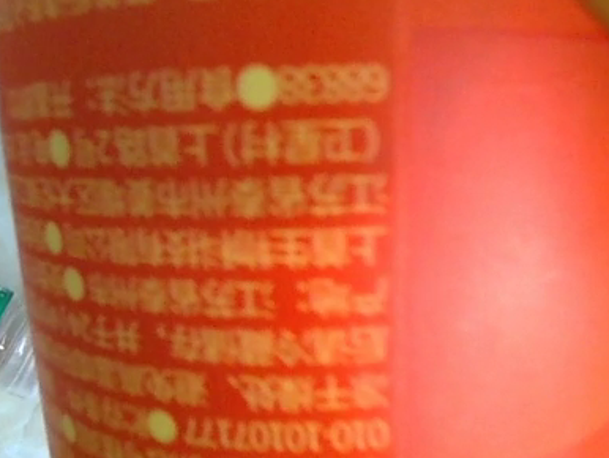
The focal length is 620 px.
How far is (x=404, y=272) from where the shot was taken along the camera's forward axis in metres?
0.051

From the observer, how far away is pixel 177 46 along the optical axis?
0.166ft

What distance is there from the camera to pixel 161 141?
5.2 centimetres

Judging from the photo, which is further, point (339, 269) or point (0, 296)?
point (0, 296)

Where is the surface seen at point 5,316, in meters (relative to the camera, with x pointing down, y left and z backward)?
(0.038, 0.130, -0.268)

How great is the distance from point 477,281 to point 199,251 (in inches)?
0.92

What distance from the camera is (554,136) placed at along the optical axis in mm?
49

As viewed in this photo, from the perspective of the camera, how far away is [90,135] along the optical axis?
0.055m

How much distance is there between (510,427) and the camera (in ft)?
0.180

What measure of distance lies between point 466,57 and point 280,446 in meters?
0.035

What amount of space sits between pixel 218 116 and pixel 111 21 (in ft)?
0.039

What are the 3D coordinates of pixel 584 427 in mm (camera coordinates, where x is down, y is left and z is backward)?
(19, -28, -59)

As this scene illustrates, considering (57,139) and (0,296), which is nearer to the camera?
(57,139)

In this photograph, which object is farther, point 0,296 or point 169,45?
point 0,296

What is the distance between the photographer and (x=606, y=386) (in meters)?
0.061

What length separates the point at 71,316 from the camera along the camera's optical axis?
0.061 metres

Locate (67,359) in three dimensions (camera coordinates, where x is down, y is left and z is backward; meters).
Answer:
(0.013, 0.024, -0.063)

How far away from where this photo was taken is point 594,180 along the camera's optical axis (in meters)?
0.052

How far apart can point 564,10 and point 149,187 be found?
0.035 m

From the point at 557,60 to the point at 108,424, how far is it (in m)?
0.051

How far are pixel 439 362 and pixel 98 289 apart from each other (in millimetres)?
32
